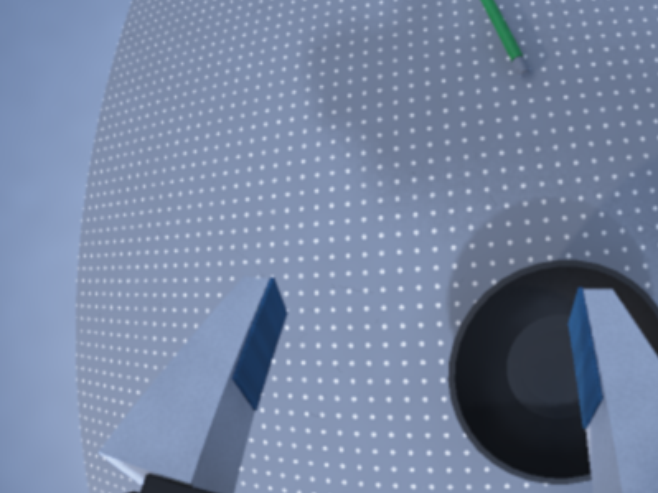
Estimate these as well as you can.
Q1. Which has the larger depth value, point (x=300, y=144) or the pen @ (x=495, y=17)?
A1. point (x=300, y=144)

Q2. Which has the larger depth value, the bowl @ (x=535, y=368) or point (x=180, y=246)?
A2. point (x=180, y=246)

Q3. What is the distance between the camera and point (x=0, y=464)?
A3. 1.75 m

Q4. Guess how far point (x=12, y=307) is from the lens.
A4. 1.78 m

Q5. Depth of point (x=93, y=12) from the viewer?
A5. 1.92 m

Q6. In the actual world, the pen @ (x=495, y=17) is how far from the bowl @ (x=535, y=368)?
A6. 0.21 m

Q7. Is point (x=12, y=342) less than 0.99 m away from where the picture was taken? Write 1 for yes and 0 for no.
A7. 0

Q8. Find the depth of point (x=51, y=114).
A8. 1.87 m

